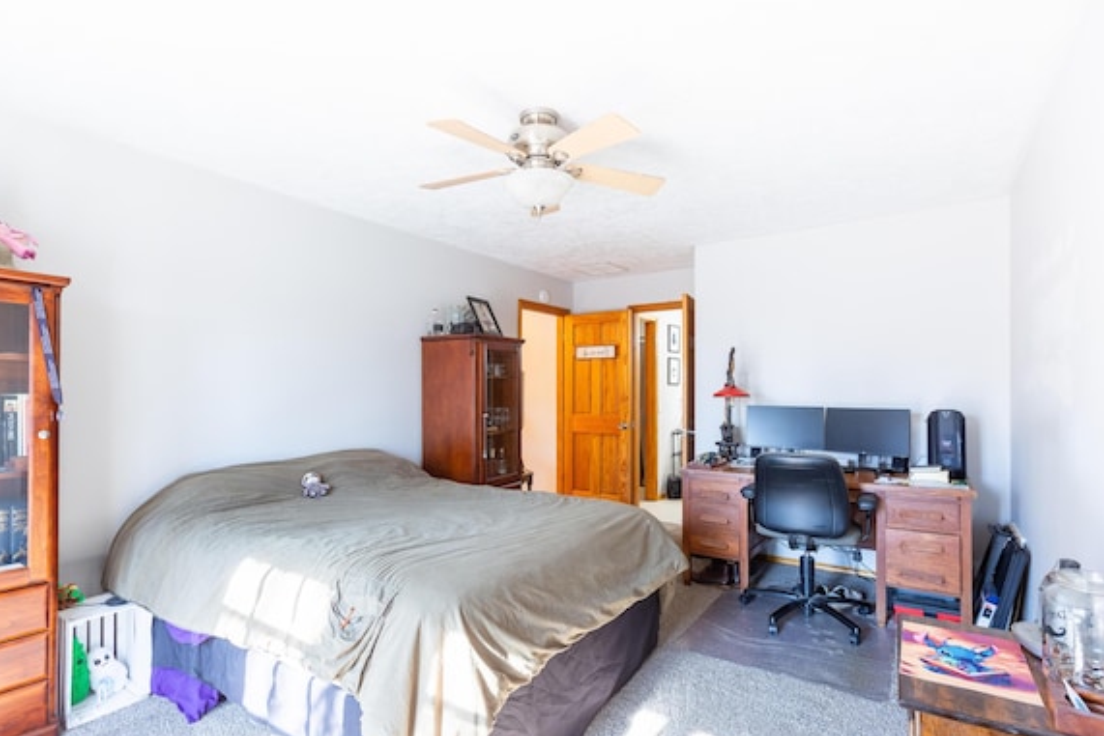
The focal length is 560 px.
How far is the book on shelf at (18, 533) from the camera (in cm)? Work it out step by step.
Edge pixels: (18, 503), (18, 564)
True size ≈ 21.6 cm
Size in pixels = 564 − 503 = 61 px
Depth = focal length × true size ÷ size in pixels = 560 × 21.6 ÷ 61 = 198.3 cm
